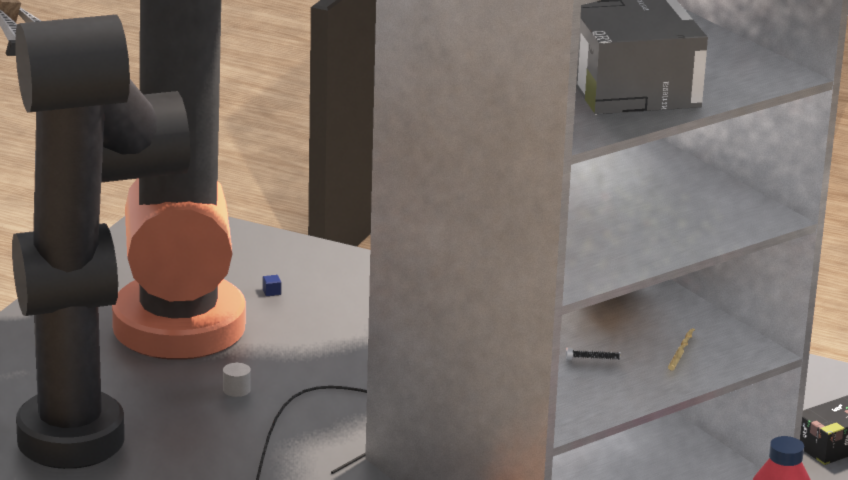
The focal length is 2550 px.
Compute the depth of the cylinder at (236,379) in camera coordinates. Measure in metres.
2.57 meters.
Give the 3D distance separating the cylinder at (236,379) and the bolt at (590,354). Measure in metres.
0.40 meters.
Is it more than 1.8 meters from the camera to the block at (272,285)? Yes or no?
Yes.
Give me the depth of the bolt at (590,354). Measure in metres.
2.36 meters.
How far is pixel (502,431) from where the picture was taken? Measure in metres.
2.27 meters.
I'm wondering how far pixel (606,371) is from the block at (272,285). Measure in metres.
0.54 meters.
